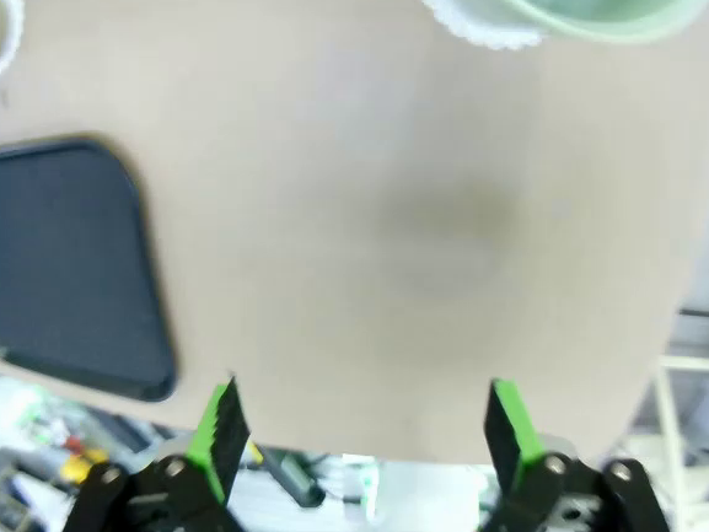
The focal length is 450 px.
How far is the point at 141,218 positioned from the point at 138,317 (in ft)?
0.335

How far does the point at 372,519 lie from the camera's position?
533 mm

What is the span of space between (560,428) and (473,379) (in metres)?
0.108

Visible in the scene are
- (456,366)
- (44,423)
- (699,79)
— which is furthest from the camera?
(44,423)

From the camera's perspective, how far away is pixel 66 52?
27.3cm

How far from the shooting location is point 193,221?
0.324 meters

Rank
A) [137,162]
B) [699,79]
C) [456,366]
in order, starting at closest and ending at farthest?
[699,79] < [137,162] < [456,366]

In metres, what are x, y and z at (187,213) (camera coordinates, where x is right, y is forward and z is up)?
(-0.127, 0.322, 0.040)

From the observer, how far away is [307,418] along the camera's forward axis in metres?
0.398

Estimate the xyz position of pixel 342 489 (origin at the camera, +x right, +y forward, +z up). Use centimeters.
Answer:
(-2.0, 62.6, -34.2)

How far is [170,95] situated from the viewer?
0.925 ft

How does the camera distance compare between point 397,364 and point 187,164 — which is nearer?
point 187,164

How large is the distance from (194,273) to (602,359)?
0.342m

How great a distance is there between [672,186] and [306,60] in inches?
10.41

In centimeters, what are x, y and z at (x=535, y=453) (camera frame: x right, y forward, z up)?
(4.3, 9.5, -4.5)

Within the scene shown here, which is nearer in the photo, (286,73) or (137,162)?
(286,73)

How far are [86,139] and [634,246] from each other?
41.8 cm

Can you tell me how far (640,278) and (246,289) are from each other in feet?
1.003

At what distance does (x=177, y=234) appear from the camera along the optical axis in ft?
1.085

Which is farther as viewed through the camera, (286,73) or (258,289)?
(258,289)

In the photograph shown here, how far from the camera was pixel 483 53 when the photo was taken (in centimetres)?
24.3

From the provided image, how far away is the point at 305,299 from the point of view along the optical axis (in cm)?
33.9

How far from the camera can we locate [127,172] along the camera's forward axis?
303mm
